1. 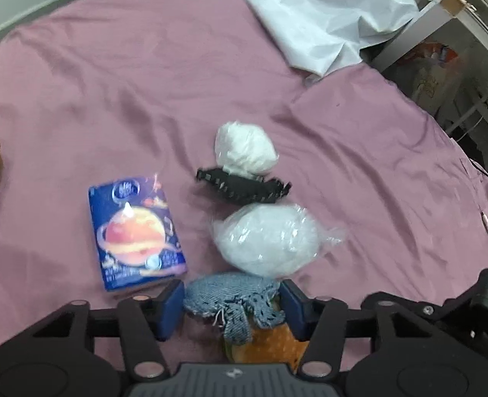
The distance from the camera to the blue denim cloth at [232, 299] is 12.9 cm.
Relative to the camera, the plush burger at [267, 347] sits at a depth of 13.2 cm.
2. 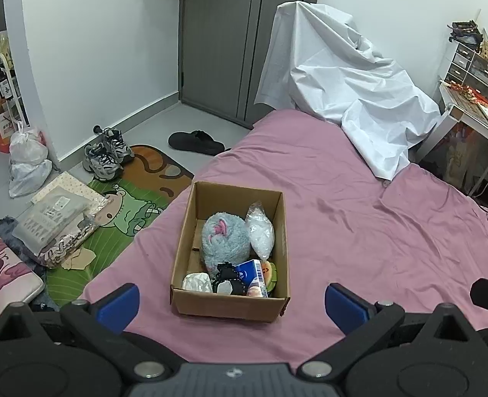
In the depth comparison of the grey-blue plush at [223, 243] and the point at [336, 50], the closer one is the grey-blue plush at [223, 243].
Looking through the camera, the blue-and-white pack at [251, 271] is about 39.2 cm away.
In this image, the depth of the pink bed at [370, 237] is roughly 52.5 cm.
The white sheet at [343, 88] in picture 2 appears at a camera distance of 87.1 cm.
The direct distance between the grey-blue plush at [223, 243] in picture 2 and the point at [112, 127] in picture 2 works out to 121.6 cm.
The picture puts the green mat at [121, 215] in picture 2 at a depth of 104.8 cm.
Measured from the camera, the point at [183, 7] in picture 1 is 34.2 cm away.
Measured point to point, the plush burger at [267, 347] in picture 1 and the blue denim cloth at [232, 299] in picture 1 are 3.3 cm apart.
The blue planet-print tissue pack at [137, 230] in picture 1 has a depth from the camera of 15.8 cm.
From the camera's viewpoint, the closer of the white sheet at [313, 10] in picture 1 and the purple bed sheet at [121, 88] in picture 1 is the purple bed sheet.
